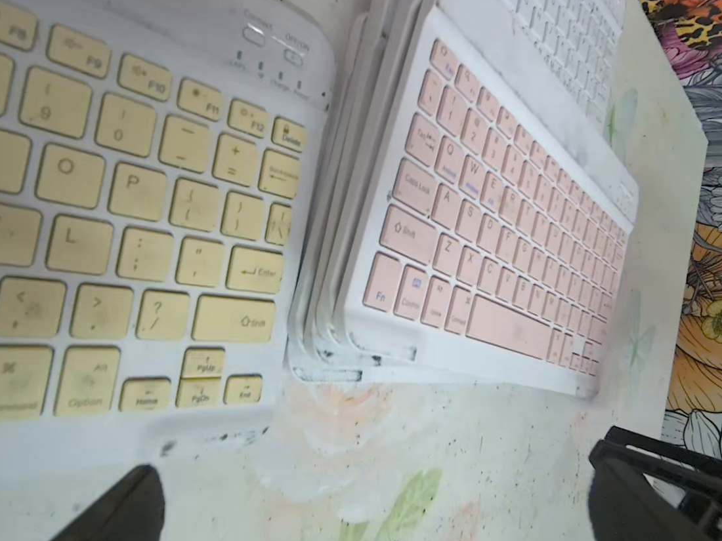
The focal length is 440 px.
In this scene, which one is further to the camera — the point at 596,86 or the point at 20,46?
the point at 596,86

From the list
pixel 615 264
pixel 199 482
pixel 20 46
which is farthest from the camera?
pixel 615 264

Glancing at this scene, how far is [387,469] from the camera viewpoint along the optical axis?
22.9cm

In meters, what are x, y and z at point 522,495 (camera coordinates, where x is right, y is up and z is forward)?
(0.121, -0.155, 0.331)

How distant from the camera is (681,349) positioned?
25.28 inches

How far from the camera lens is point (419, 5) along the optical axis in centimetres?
15.9

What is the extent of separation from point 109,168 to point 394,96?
95 millimetres

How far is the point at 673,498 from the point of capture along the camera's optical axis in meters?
0.274

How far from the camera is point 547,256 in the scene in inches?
9.63

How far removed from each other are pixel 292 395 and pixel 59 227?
101 millimetres

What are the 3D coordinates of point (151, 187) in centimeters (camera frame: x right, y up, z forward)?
(-6.3, 2.4, 13.6)

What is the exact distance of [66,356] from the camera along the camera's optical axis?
5.08 inches

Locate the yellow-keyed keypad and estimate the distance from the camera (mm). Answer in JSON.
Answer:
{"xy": [40, 166], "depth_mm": 119}

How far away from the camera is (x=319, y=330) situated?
0.550 feet

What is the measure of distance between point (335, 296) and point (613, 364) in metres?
0.379

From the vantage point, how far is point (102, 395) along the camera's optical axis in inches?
5.39

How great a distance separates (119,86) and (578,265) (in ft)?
0.840

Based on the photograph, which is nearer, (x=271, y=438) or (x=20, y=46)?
(x=20, y=46)
